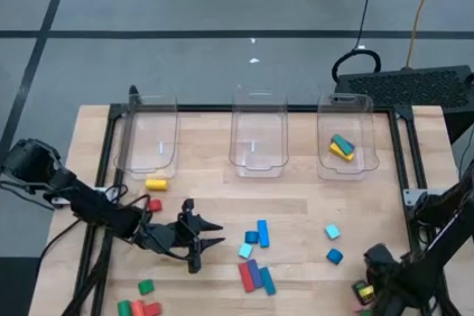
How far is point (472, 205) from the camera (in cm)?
63.7
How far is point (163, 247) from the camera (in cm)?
76.5
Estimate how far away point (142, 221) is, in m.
0.81
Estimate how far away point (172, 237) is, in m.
0.84
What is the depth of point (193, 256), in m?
0.84
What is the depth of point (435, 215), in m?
0.88
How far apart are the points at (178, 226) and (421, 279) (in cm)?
53.2
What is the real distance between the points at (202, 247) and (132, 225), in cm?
17.0
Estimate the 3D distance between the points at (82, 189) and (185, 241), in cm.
25.6
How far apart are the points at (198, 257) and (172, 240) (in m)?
0.07
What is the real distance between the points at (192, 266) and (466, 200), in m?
0.59
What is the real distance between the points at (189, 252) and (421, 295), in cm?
51.4
